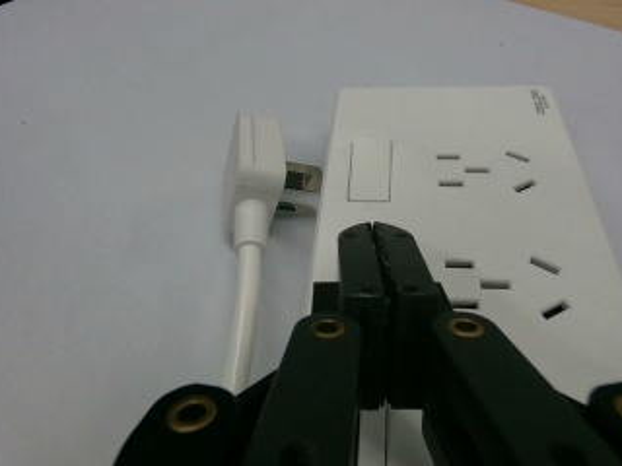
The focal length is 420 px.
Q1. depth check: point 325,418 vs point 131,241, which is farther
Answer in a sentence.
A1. It would be point 131,241.

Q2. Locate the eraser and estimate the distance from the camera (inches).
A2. I can't see the eraser here.

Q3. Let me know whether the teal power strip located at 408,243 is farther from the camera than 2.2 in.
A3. I'd need a view that shows the teal power strip, and this one doesn't.

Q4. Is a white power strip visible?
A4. Yes.

